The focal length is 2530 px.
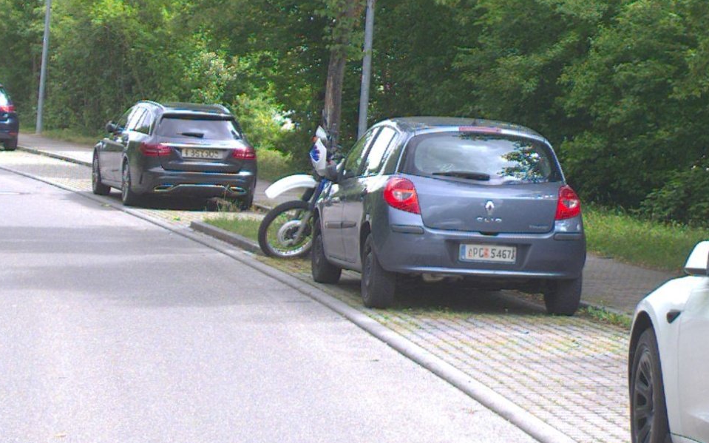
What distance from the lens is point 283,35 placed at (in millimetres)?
44802

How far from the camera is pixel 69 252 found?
25.4 metres

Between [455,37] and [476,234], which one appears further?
[455,37]

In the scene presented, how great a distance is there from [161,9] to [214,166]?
2220 cm

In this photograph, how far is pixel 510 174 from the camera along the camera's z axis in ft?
62.9

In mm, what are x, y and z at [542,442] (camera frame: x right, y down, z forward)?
(908, 1061, 12269)

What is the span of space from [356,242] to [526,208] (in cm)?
240

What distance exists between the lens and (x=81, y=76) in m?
62.7

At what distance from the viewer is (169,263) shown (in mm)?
24403

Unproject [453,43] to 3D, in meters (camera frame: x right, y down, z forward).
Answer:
(1.54, -2.74, 39.25)

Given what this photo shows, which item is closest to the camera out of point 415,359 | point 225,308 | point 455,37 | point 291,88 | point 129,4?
point 415,359

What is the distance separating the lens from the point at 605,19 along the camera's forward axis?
3459 cm

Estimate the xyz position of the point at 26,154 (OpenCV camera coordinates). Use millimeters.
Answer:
(-6309, -1288, 48741)

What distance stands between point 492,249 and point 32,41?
49.6 metres

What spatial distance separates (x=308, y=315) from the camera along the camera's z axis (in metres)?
19.0

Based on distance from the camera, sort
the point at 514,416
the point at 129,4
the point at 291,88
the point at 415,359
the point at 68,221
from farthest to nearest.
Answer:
the point at 129,4, the point at 291,88, the point at 68,221, the point at 415,359, the point at 514,416

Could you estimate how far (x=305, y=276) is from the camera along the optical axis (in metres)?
22.5

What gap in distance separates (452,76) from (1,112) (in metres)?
16.3

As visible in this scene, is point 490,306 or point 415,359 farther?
point 490,306

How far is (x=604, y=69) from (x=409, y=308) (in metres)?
15.1

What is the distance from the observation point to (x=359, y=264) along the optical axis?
2149 cm

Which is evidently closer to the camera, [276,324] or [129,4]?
[276,324]

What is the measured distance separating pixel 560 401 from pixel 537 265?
536 cm
